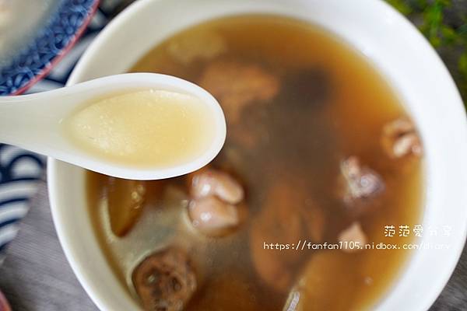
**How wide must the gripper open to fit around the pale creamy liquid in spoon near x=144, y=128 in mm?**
31

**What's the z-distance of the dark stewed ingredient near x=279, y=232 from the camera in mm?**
341

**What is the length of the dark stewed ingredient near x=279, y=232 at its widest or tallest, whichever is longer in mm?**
48

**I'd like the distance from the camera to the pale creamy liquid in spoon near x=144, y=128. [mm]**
309

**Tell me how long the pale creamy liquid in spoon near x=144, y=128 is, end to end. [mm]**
61

